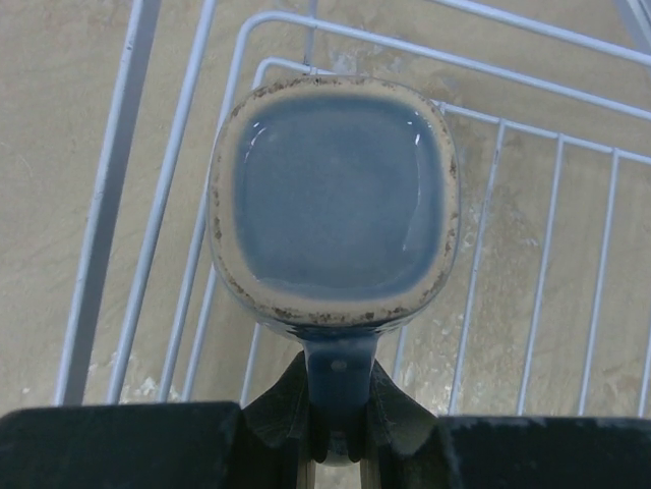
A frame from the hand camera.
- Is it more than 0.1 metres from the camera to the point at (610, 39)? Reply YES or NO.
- YES
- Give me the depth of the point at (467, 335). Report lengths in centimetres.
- 21.8 centimetres
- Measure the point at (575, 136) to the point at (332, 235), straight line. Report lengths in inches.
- 8.4 inches
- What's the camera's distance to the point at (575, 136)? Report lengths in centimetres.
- 23.3 centimetres
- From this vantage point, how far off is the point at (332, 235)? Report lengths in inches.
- 3.0 inches
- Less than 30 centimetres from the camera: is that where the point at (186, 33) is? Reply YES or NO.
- YES
